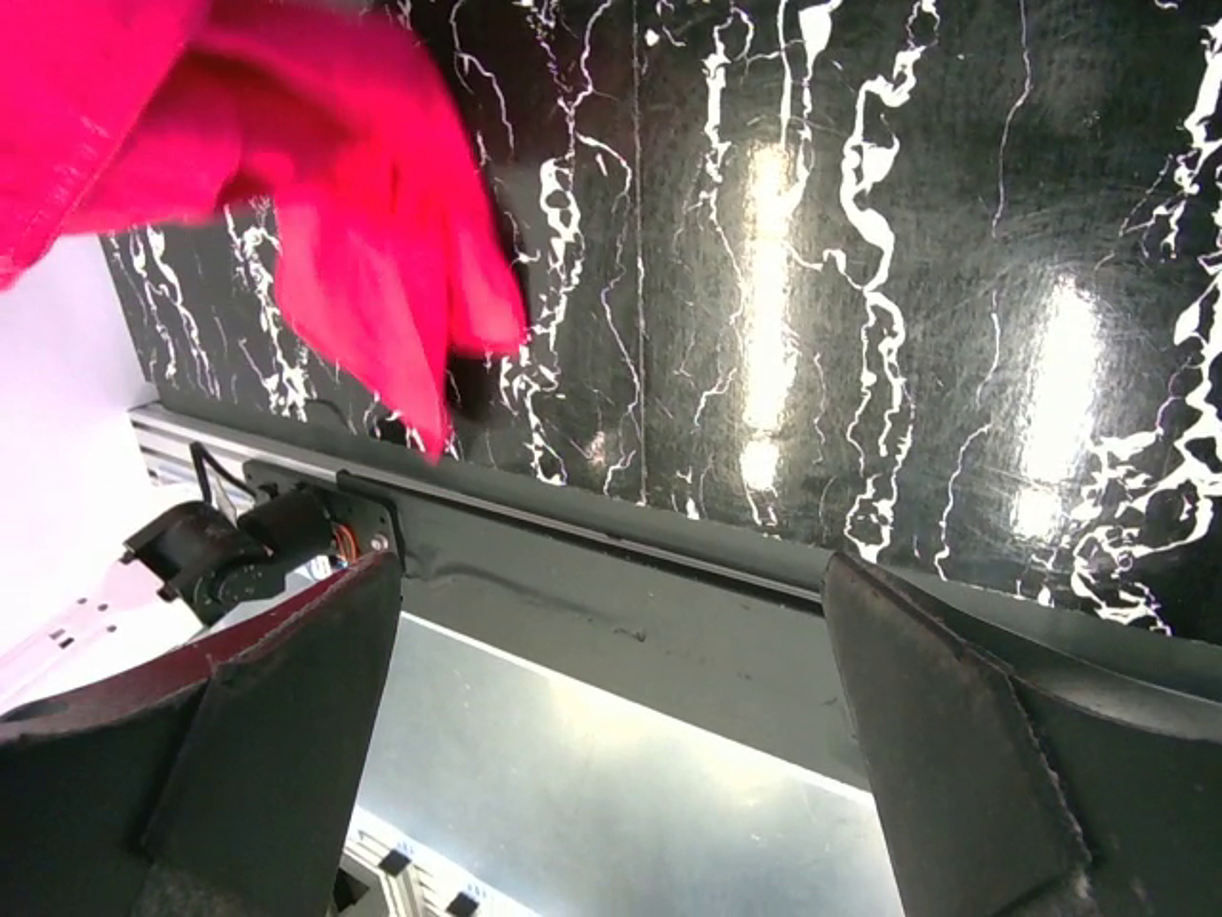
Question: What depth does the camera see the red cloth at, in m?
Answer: 0.251 metres

